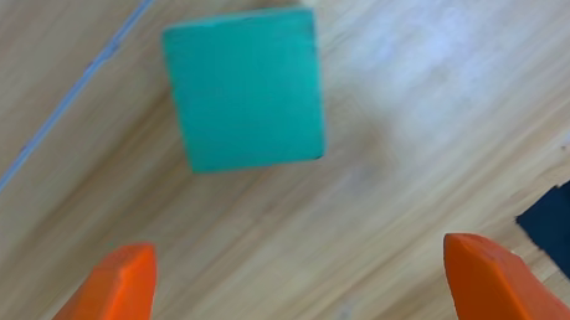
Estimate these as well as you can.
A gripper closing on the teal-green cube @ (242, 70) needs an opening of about 39 millimetres.
